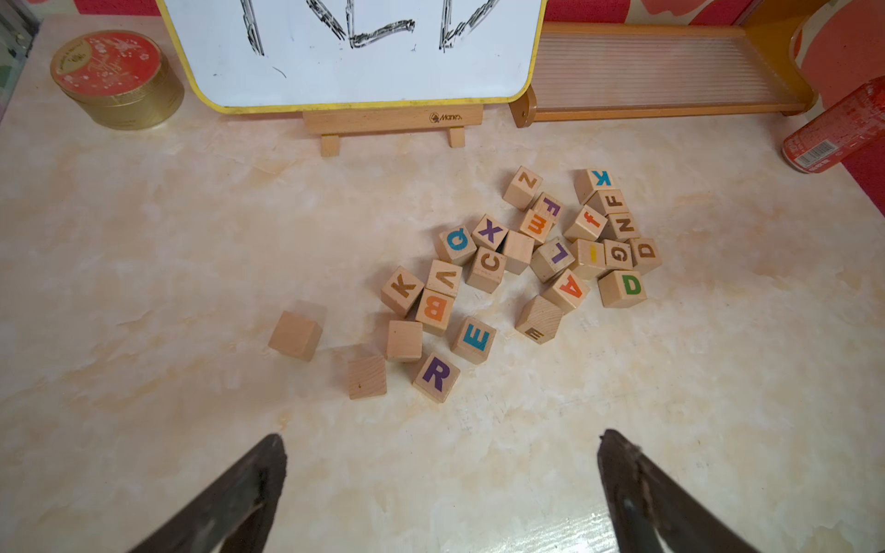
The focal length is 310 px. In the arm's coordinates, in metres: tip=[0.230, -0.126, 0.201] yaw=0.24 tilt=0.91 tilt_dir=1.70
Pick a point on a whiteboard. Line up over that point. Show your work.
Whiteboard: pixel (359, 62)
Where the gripper would land: (406, 432)
Error right in the picture ≈ -0.063 m
Error up in the picture ≈ 0.310 m
Picture right, in the arm's axes = (cos(yaw), sin(yaw)) = (cos(0.24), sin(0.24)) = (0.971, 0.238)
Picture up, in the arm's axes = (-sin(yaw), cos(yaw)) = (-0.238, 0.971)
Move = error right × picture right + error up × picture up = -0.063 × (0.971, 0.238) + 0.310 × (-0.238, 0.971) = (-0.135, 0.286) m
New position = tip + move = (0.230, -0.126) + (-0.135, 0.286) = (0.095, 0.160) m
Distance to move = √((-0.135)² + 0.286²) = 0.316 m
Lined up before moving (within 0.02 m)? 0.316 ≥ 0.02, so no
